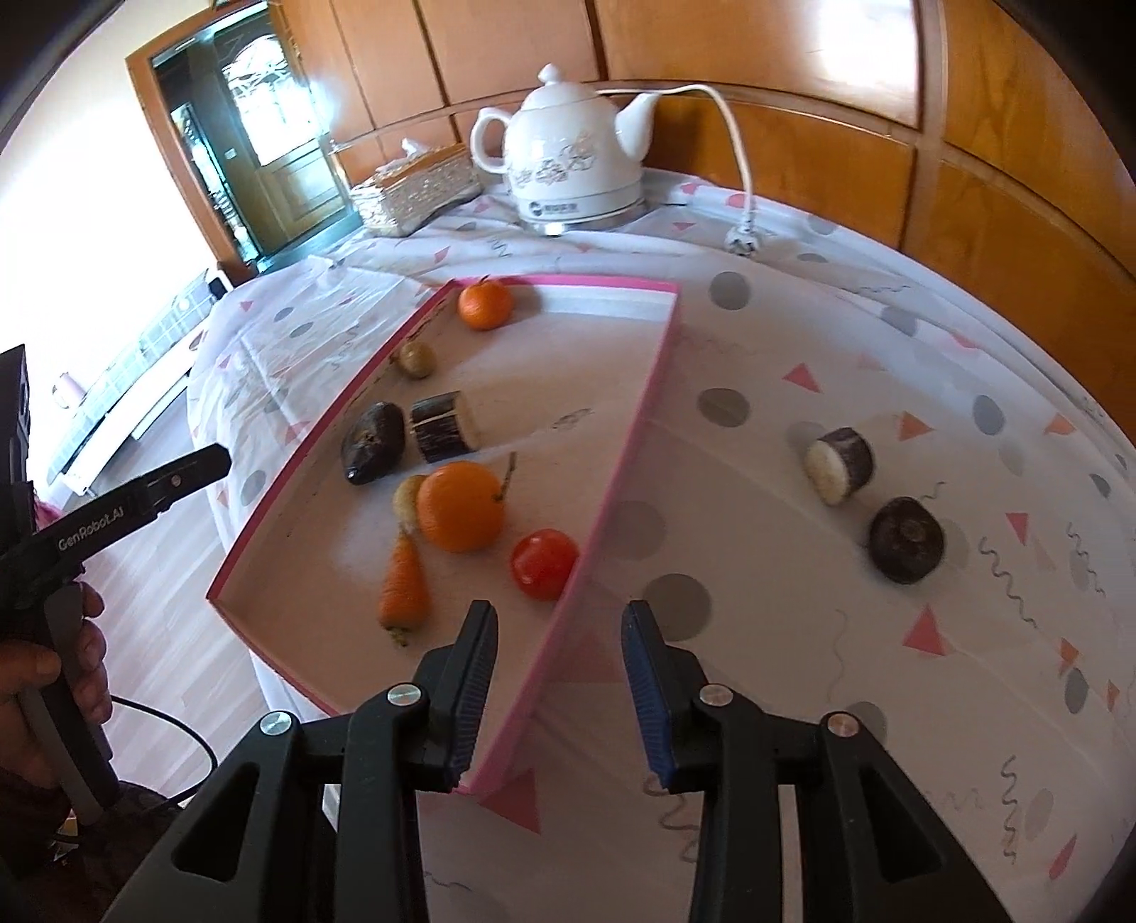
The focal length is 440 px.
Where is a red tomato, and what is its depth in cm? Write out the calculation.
Position in the image: (542, 562)
Edges: (527, 594), (555, 529)
Apparent span = sqrt((555 - 527)^2 + (594 - 529)^2) = 71 px
Real span ≈ 2.8 cm
Depth = focal length * real span / apparent span = 440 * 2.8 / 71 = 17.4 cm
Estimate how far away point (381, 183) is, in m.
0.462
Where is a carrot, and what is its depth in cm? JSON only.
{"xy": [404, 601], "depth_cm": 17.5}
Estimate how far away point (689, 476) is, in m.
0.210
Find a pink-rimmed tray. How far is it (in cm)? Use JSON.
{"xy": [558, 385], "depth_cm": 25.8}
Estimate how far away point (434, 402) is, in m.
0.218
